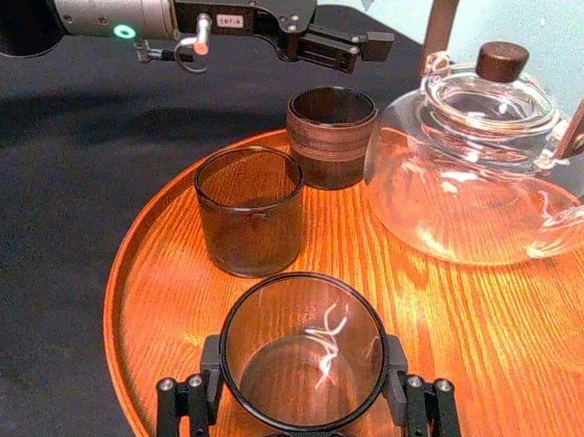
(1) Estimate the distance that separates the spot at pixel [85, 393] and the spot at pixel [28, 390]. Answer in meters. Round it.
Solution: The spot at pixel [85, 393] and the spot at pixel [28, 390] are 0.03 m apart.
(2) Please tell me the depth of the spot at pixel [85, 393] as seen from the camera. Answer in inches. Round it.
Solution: The spot at pixel [85, 393] sits 8 in from the camera.
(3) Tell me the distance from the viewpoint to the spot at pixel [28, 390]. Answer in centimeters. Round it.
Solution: Seen from the camera, the spot at pixel [28, 390] lies at a depth of 21 cm.
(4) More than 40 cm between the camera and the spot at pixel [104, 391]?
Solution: No
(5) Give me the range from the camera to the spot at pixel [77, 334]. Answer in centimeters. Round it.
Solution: From the viewpoint of this photo, the spot at pixel [77, 334] is 24 cm away.
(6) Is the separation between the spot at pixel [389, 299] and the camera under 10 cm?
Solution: No
